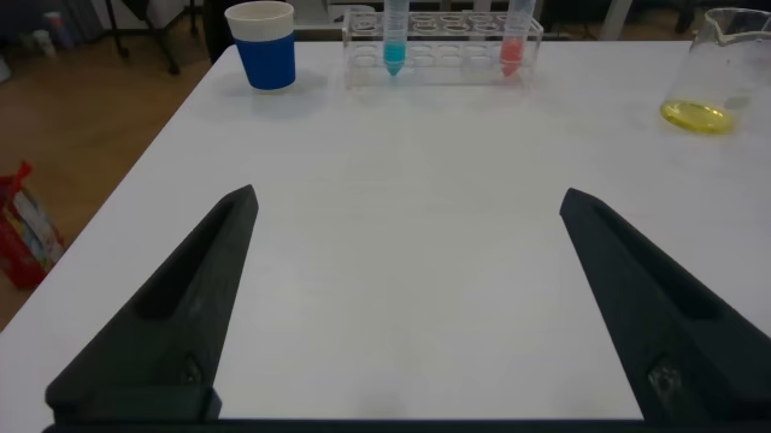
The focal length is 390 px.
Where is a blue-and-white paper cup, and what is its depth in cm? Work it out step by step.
Position in the image: (266, 59)
Opposite edges: (237, 46), (292, 45)
Size in the image = √((292 − 237)² + (46 − 45)²) = 55 px
Physical size ≈ 6.3 cm
Distance = focal length × physical size / size in the image = 390 × 6.3 / 55 = 44.7 cm
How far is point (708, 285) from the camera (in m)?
0.277
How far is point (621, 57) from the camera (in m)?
0.579
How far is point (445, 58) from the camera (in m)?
0.521
